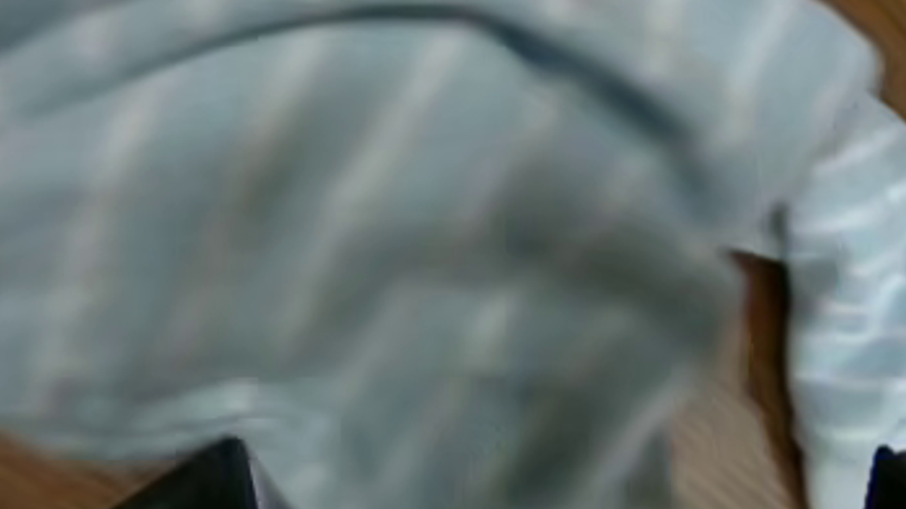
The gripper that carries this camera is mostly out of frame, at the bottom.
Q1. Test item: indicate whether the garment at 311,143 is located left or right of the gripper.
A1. Left!

